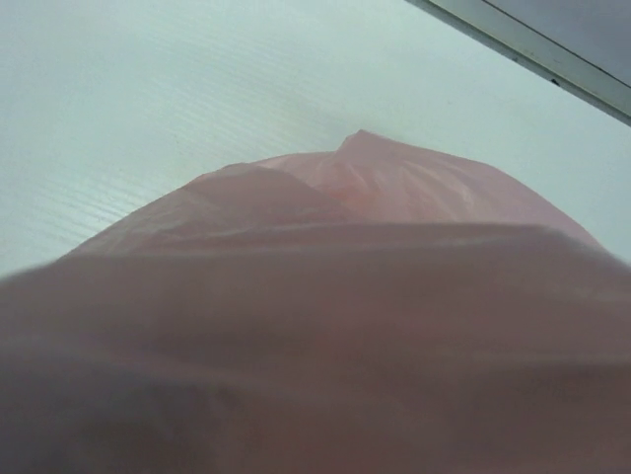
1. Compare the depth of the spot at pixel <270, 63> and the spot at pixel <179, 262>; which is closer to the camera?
The spot at pixel <179, 262>
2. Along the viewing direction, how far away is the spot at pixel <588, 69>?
27.2 cm
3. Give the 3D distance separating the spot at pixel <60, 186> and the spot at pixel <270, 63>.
13.1 cm
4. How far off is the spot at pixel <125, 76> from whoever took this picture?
20.3 cm
